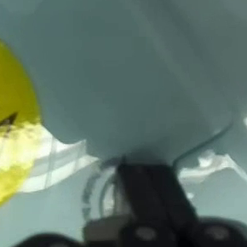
**Question:** hey which is further back, the point at [128, 233] or the point at [84, 218]
**Answer:** the point at [84, 218]

**Question:** What's the camera's distance to the point at [83, 165] (meters)? Round it.
**Answer:** 0.18 meters

**Question:** Compute the norm of the vector from the point at [128, 233] to the point at [159, 177]. Answer in meters. Round it.
**Answer:** 0.03 meters

**Question:** What is the distance between the point at [84, 218] and the point at [166, 154], measured point to point (meters)? Round it.
**Answer:** 0.03 meters

**Question:** I need to know: is the point at [33, 94] over 0.1 meters from the camera?
**Answer:** yep

**Question:** How far away does the point at [39, 36] sit from the point where this was shot (meters)? Round it.
**Answer:** 0.16 meters

